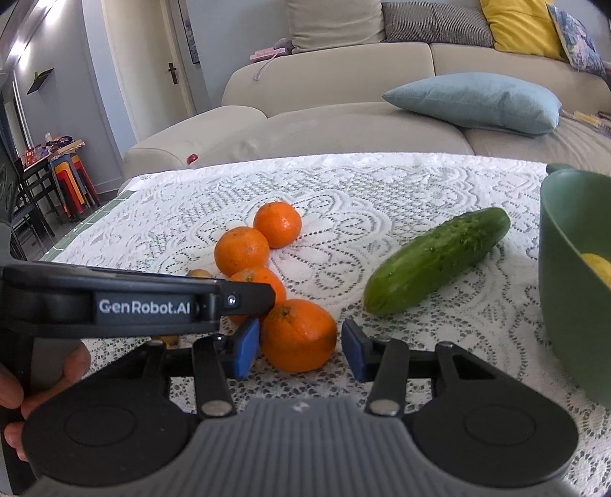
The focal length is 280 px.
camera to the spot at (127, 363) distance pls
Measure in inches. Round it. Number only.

3

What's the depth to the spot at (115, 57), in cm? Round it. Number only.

160

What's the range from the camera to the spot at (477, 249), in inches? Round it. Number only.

7

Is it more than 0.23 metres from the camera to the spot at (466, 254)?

No

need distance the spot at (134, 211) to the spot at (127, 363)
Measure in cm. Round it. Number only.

50

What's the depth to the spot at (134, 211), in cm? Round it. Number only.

47

